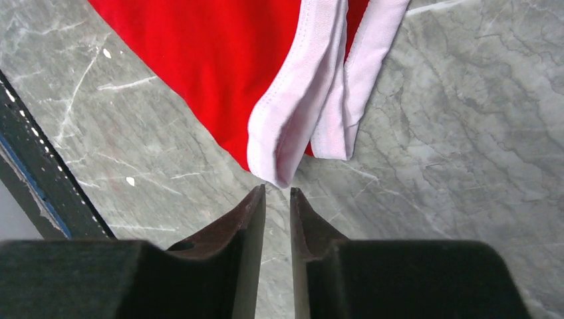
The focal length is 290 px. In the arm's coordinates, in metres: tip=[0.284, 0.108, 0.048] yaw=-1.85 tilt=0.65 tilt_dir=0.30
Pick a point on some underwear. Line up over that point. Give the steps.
Underwear: pixel (269, 63)
Where the gripper would land: (288, 182)
Offset right in the picture: about -0.016 m
Offset up in the picture: about 0.064 m
Picture right, in the arm's axes = (cos(yaw), sin(yaw)) = (cos(-1.85), sin(-1.85)) = (-0.276, -0.961)
Picture up, in the arm's axes = (-sin(yaw), cos(yaw)) = (0.961, -0.276)
Move = offset right * picture right + offset up * picture up = -0.016 * (-0.276, -0.961) + 0.064 * (0.961, -0.276) = (0.066, -0.002) m
Target = tip + move = (0.284, 0.108) + (0.066, -0.002) = (0.350, 0.106) m
Distance to move = sqrt(0.066^2 + (-0.002)^2) = 0.066 m
Already lined up (within 0.02 m)? 0.066 >= 0.02, so no
